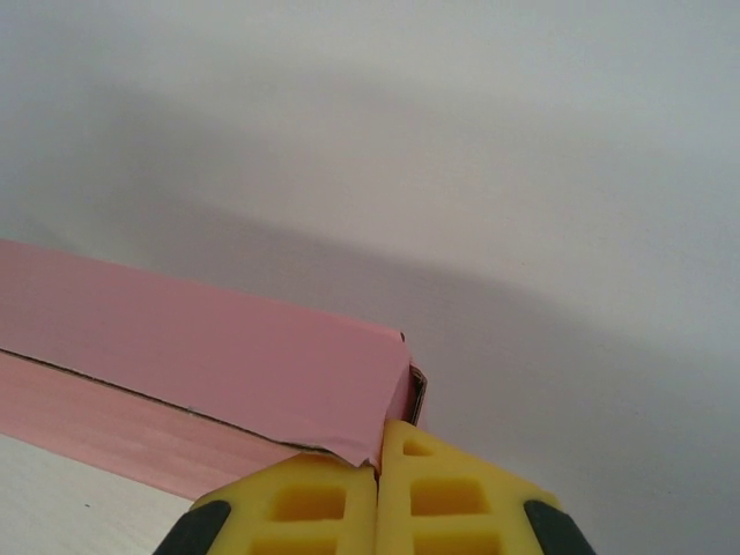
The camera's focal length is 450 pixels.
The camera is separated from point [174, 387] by 9.3 centimetres.
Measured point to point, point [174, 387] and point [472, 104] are 21.2 centimetres apart.
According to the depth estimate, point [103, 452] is 10.7 centimetres from the camera.
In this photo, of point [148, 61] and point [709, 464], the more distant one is point [148, 61].
